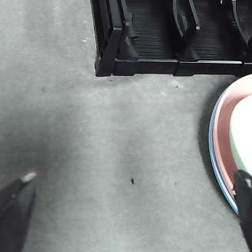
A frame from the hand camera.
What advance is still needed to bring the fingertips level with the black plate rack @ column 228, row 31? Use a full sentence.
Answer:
In the gripper's forward direction, the gap from the tips to the black plate rack @ column 228, row 31 measures 33.9cm.
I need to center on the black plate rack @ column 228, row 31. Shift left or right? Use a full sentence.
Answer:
To line up with the black plate rack @ column 228, row 31, the gripper must shift right.
